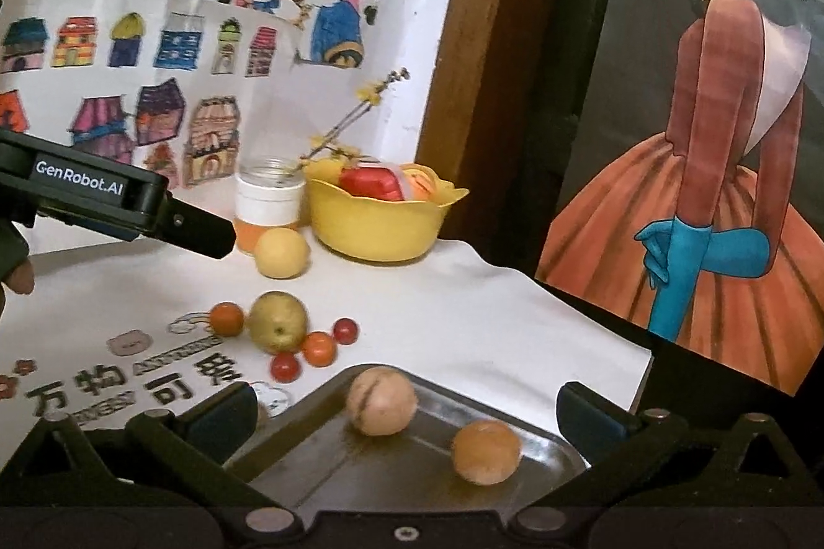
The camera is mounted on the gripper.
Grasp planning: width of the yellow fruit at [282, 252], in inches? Around 2.5 inches, I'd say.
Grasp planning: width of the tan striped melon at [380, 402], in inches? Around 2.0 inches, I'd say.
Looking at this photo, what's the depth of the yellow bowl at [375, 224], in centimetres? Looks like 53.3 centimetres.
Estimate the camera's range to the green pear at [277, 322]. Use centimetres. 35.5 centimetres, roughly.
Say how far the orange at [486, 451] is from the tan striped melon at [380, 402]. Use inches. About 3.1 inches.
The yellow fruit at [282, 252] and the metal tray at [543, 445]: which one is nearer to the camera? The metal tray is nearer the lens.
